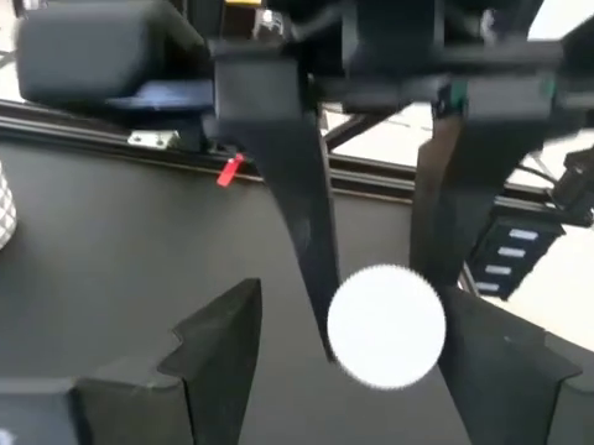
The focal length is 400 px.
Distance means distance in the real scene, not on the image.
<question>So how far is pixel [323, 152] from pixel [282, 157]? Round it.</question>
<answer>1 centimeter</answer>
<question>distance camera pixel [353, 255]
Round it.</question>
<answer>49 centimeters</answer>
<question>From where this photo was taken, how far away is pixel [448, 153]? Round it.</question>
<answer>10 centimeters</answer>
<question>Which is the far one, pixel [4, 233] or pixel [568, 318]?</question>
<answer>pixel [568, 318]</answer>
<question>Distance from pixel [4, 233] to pixel [448, 153]? Round it.</question>
<answer>44 centimeters</answer>
<question>How far away from the viewer does pixel [323, 152] sit? Round it.</question>
<answer>10 centimeters</answer>
<question>Tell me how far it is between pixel [568, 318] and pixel [353, 255]. Round it.</question>
<answer>153 centimeters</answer>
